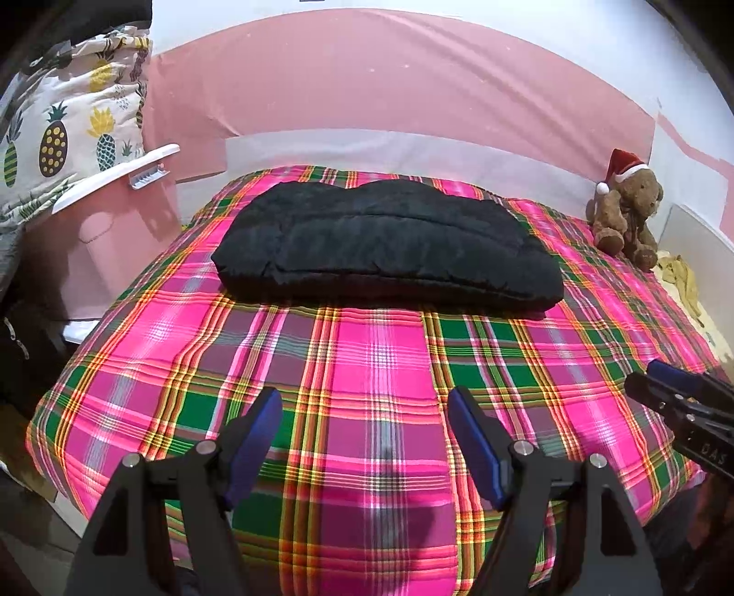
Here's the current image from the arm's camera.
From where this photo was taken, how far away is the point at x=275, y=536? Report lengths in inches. The depth is 5.9 inches.
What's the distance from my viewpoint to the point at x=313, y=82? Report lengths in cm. That's 65.2 centimetres.
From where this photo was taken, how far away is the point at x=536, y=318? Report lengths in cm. The camera is 38.0 centimetres from the point at x=536, y=318.
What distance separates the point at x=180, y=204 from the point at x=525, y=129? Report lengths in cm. approx 133.2 centimetres
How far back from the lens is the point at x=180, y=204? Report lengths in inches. About 36.0 inches.
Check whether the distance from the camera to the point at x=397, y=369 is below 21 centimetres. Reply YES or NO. NO
